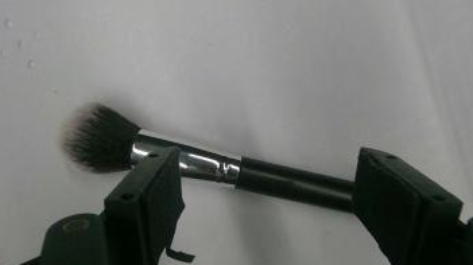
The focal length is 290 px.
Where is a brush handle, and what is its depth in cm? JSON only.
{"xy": [266, 178], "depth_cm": 14.0}
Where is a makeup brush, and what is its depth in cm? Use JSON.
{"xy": [105, 143], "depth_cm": 13.4}
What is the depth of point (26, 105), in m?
0.149
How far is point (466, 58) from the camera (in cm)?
15.8
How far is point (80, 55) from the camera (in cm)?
14.8
